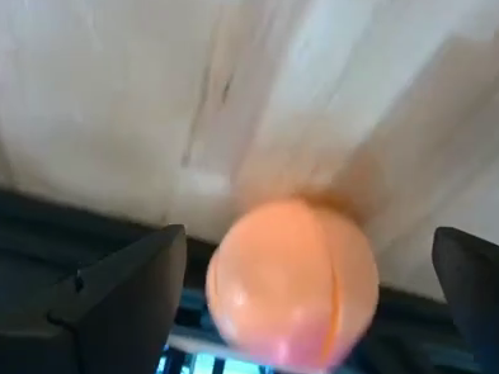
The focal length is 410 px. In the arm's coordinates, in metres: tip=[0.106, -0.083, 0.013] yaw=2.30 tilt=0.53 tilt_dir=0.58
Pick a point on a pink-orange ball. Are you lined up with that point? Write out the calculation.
Pink-orange ball: pixel (291, 282)
Going straight down, the gripper lands at: (314, 170)
Offset right in the picture: about -0.004 m
Offset up in the picture: about -0.011 m
Picture right, in the arm's axes = (cos(yaw), sin(yaw)) = (cos(2.30), sin(2.30)) = (-0.666, 0.746)
Picture up, in the arm's axes = (-sin(yaw), cos(yaw)) = (-0.746, -0.666)
Move = offset right * picture right + offset up * picture up = -0.004 * (-0.666, 0.746) + (-0.011) * (-0.746, -0.666) = (0.011, 0.004) m
Goal = tip + move = (0.106, -0.083) + (0.011, 0.004) = (0.117, -0.079) m
Length of the move = sqrt(0.011^2 + 0.004^2) = 0.012 m
Lined up (within 0.02 m)? 0.012 < 0.02, so yes
